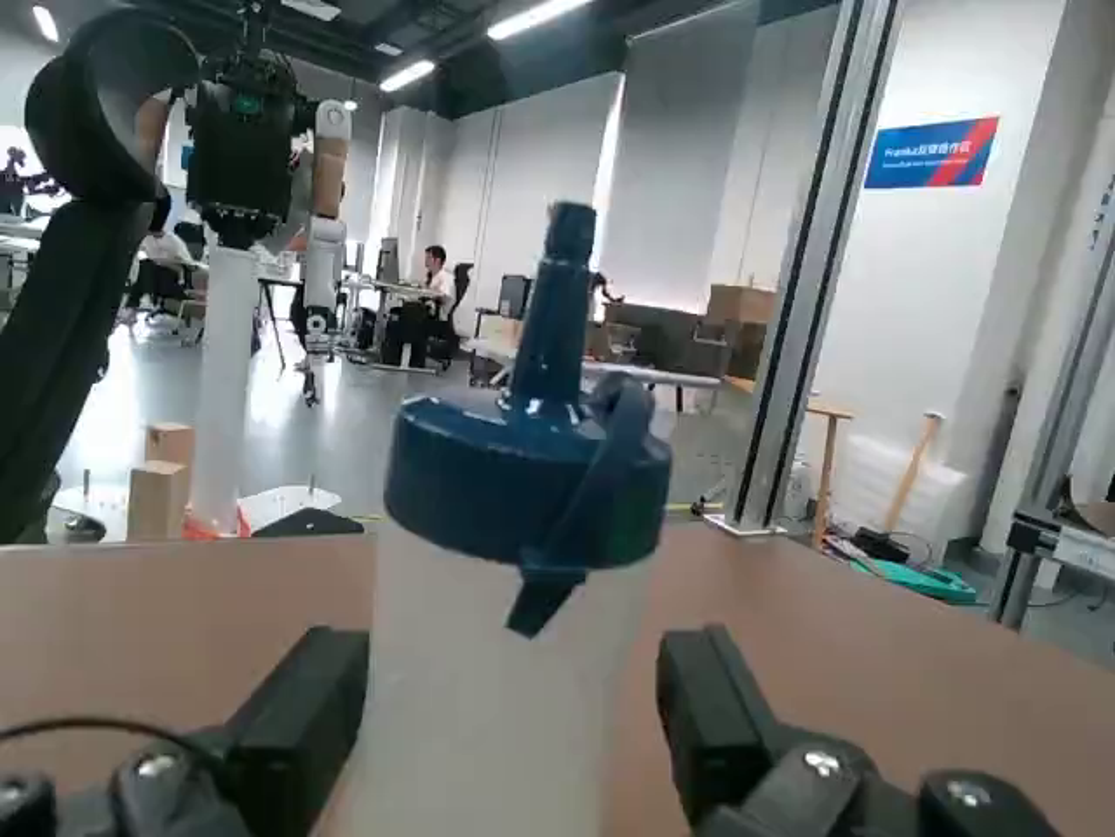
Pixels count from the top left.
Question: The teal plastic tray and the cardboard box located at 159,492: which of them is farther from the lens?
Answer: teal plastic tray

